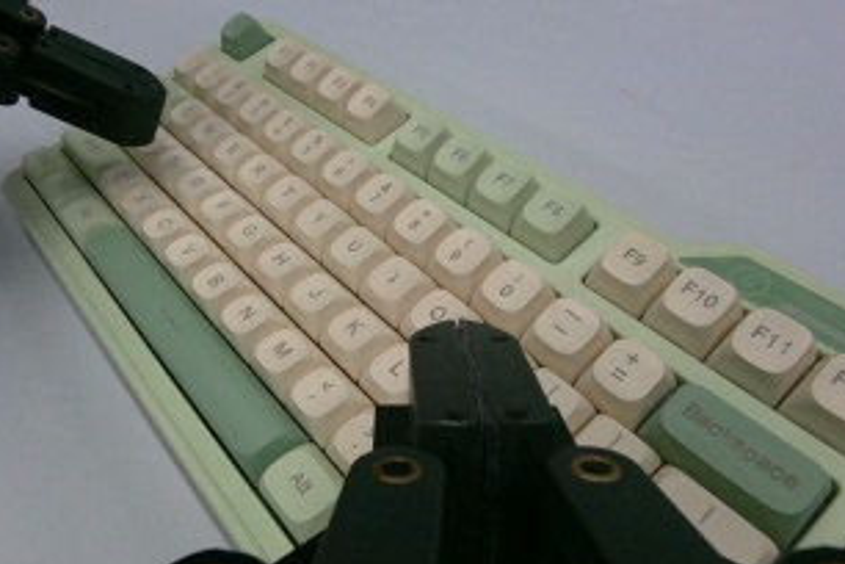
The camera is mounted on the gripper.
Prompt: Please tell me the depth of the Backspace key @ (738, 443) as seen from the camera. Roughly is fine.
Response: around 13 cm

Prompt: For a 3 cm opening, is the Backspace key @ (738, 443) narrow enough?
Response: yes

